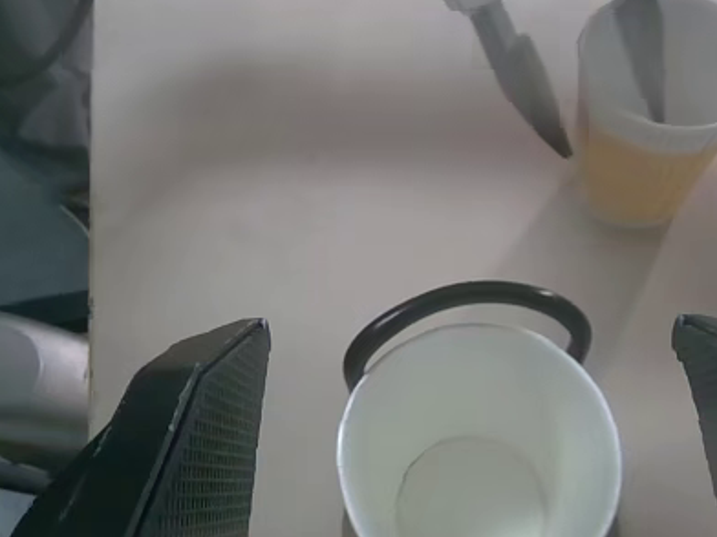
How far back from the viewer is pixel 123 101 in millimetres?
395

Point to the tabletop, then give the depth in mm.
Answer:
[284, 57], 400 mm

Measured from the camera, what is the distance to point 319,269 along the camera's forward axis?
0.337 meters

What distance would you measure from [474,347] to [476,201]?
139 millimetres

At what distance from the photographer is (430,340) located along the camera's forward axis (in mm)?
215

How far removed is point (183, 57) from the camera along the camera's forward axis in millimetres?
407

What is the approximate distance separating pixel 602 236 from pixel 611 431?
0.163 m

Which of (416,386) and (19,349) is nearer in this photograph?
(416,386)

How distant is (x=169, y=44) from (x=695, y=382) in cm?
37.9

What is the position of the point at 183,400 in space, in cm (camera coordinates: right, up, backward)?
(-1.8, -1.3, -7.4)

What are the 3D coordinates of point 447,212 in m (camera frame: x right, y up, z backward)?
(0.043, 0.027, -0.345)

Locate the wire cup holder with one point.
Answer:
(472, 291)

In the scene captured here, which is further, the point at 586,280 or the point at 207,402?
the point at 586,280

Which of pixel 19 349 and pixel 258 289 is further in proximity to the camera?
pixel 19 349

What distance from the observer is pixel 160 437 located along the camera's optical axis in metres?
0.069

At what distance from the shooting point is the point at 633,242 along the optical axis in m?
0.330

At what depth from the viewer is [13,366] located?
455mm

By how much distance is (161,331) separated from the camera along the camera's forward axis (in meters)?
0.329

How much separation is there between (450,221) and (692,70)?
4.87 inches
